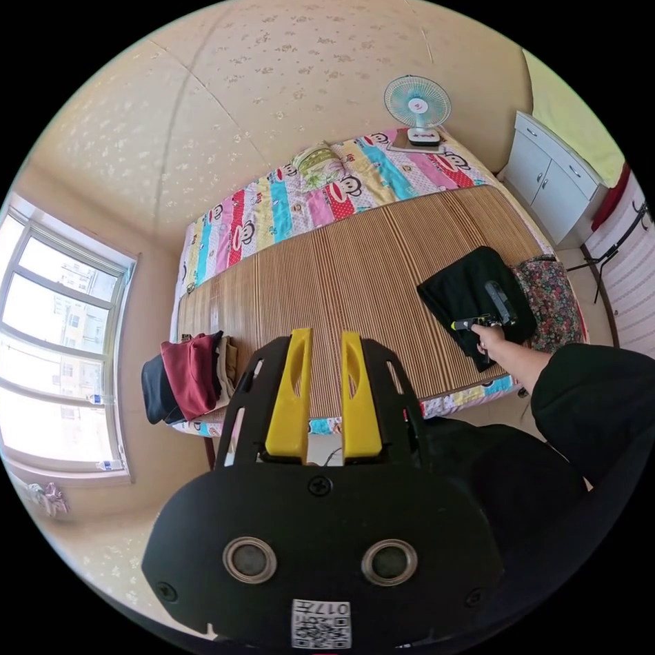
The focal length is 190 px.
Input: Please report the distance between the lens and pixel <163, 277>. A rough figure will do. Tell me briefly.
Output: Around 172 cm.
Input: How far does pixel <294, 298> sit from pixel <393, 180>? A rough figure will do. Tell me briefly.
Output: approx 91 cm
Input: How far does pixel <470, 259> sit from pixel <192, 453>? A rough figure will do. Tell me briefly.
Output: Looks like 273 cm.
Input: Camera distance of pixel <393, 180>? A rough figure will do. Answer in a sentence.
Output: Its depth is about 90 cm.
